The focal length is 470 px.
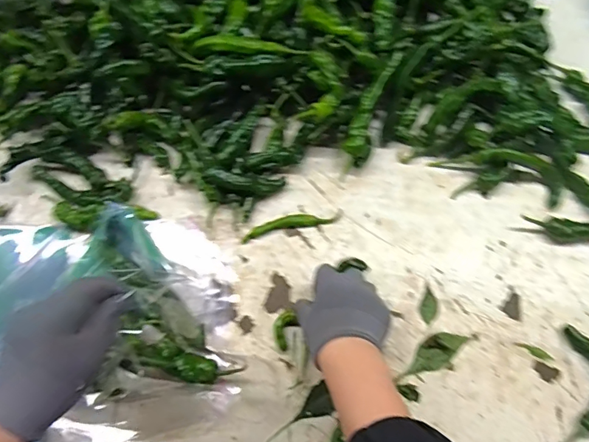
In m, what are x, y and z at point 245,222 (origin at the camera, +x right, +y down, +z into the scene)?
(-0.060, 0.002, 0.579)

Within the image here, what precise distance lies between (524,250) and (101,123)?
53.4cm

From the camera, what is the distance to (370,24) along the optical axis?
61.7 cm

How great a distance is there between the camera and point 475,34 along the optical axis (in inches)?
22.73

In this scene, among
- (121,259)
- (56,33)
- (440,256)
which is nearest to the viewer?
(121,259)

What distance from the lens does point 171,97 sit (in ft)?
2.07

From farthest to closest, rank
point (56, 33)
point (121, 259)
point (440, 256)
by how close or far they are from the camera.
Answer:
point (56, 33) > point (440, 256) > point (121, 259)

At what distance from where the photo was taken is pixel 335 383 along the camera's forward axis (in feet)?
1.32

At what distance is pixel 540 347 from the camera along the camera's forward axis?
20.35 inches

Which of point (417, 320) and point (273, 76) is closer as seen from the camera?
point (417, 320)

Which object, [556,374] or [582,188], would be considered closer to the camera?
[556,374]

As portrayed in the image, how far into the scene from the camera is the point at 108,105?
0.61m

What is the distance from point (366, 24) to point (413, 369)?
0.43m

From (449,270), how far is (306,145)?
0.765 ft

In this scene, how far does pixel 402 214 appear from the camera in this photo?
0.58 meters

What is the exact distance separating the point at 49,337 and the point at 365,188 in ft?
1.28

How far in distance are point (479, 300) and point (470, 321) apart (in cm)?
2.7

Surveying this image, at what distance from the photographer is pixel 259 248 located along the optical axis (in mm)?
571

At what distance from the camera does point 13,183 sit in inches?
23.55

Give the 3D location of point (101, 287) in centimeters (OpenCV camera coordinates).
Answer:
(-15.2, 5.3, 37.1)

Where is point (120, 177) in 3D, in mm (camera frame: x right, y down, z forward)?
(-220, -55, 593)

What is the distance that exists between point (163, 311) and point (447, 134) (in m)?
0.40

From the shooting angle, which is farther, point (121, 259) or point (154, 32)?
point (154, 32)
